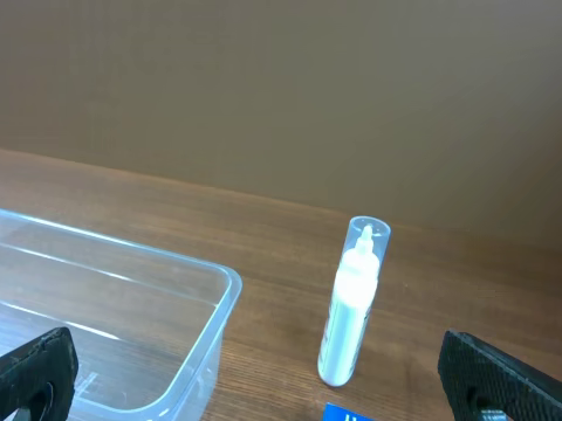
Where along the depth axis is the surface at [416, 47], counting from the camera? Maybe 495 mm.
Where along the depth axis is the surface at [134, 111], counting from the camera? Maybe 617 mm.
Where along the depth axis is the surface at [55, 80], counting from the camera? Maybe 622 mm.
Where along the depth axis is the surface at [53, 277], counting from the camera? Maybe 329 mm.
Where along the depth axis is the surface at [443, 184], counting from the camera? Maybe 568 mm.
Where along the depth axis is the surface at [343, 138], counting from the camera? Maybe 567 mm.
